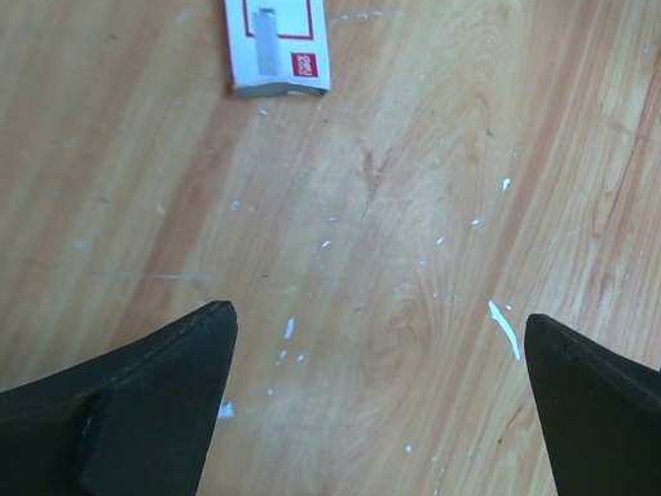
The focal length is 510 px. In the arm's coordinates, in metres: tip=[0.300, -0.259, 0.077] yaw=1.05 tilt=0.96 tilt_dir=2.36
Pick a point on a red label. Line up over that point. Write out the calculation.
Red label: at (303, 62)
Going straight down, the gripper lands at: (322, 305)
Offset right in the image ≈ -0.014 m
Offset up in the image ≈ 0.095 m
Image right, in the arm's axes = (cos(yaw), sin(yaw)) = (cos(1.05), sin(1.05)) = (0.498, 0.867)
Image up, in the arm's axes = (-sin(yaw), cos(yaw)) = (-0.867, 0.498)
Move = offset right * image right + offset up * image up = -0.014 * (0.498, 0.867) + 0.095 * (-0.867, 0.498) = (-0.089, 0.035) m
New position = tip + move = (0.300, -0.259) + (-0.089, 0.035) = (0.211, -0.224) m
Distance to move = sqrt((-0.089)^2 + 0.035^2) = 0.096 m
Lined up to begin with (within 0.02 m)? 0.096 >= 0.02, so no
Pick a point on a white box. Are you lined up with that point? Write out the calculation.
White box: at (277, 27)
Going straight down, the gripper lands at: (322, 305)
Offset right in the image ≈ -0.025 m
Offset up in the image ≈ 0.108 m
Image right, in the arm's axes = (cos(yaw), sin(yaw)) = (cos(1.05), sin(1.05)) = (0.498, 0.867)
Image up, in the arm's axes = (-sin(yaw), cos(yaw)) = (-0.867, 0.498)
Move = offset right * image right + offset up * image up = -0.025 * (0.498, 0.867) + 0.108 * (-0.867, 0.498) = (-0.106, 0.032) m
New position = tip + move = (0.300, -0.259) + (-0.106, 0.032) = (0.194, -0.227) m
Distance to move = sqrt((-0.106)^2 + 0.032^2) = 0.111 m
Lined up (within 0.02 m)? 0.111 >= 0.02, so no
